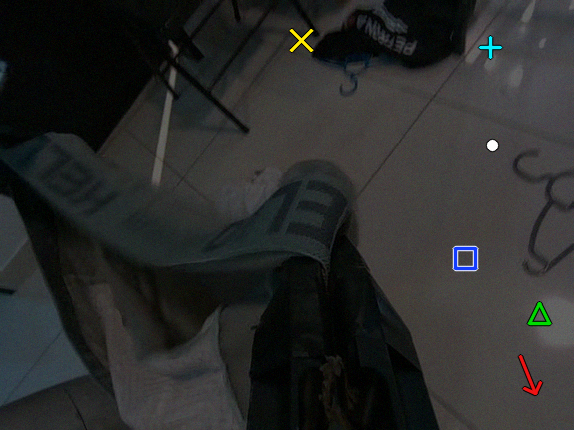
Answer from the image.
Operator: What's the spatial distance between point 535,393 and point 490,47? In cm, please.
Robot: 74.4
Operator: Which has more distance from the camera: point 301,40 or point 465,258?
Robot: point 301,40
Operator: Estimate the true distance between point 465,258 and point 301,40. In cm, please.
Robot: 85.0
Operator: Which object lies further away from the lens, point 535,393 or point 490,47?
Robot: point 490,47
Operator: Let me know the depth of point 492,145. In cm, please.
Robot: 77.1
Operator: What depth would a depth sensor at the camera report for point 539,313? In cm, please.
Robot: 62.6
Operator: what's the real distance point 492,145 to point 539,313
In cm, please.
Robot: 34.9
